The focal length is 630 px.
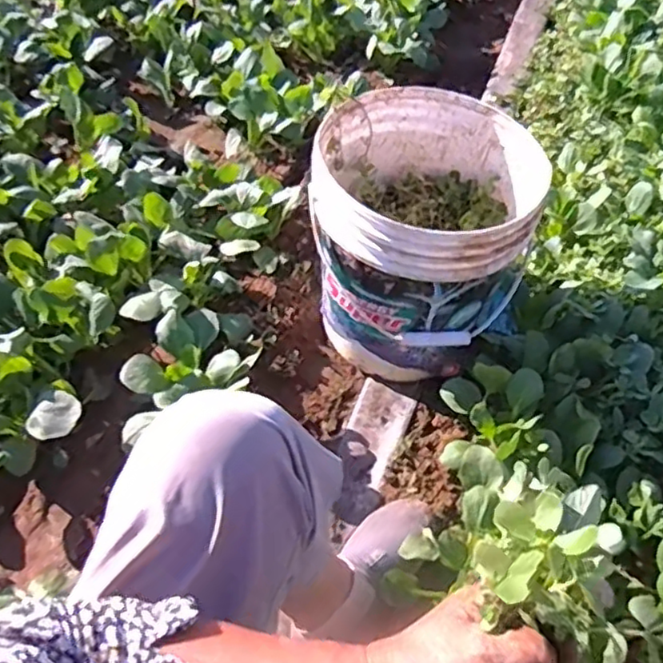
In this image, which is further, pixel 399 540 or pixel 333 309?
pixel 333 309

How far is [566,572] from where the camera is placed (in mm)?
358

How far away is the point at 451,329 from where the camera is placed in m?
0.921

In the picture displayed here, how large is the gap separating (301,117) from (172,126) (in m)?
0.323

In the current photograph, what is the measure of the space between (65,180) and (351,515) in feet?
2.613

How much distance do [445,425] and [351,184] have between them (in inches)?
15.90

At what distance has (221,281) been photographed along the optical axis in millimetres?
1079

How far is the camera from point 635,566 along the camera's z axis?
813 millimetres

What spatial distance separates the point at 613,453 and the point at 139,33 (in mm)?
1380

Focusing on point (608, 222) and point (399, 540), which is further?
point (608, 222)

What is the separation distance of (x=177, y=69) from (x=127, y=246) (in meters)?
0.588

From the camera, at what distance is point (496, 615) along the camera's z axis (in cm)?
35.6

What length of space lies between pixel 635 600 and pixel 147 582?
62.4 cm

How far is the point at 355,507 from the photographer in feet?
3.041

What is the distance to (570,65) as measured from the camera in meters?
1.430

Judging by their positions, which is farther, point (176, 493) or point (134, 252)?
point (134, 252)

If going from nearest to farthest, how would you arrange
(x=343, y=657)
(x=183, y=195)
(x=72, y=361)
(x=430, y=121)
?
(x=343, y=657) < (x=430, y=121) < (x=72, y=361) < (x=183, y=195)

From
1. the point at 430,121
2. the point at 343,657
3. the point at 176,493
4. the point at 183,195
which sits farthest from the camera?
the point at 183,195

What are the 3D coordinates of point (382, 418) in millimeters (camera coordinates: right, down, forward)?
(86, 140, 1007)

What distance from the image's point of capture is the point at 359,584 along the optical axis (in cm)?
74.4

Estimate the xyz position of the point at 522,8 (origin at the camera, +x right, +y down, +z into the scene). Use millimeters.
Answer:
(534, -893, 1700)

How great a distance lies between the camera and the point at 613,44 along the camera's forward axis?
4.578ft

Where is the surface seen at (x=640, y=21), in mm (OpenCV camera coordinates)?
(754, -751, 1462)
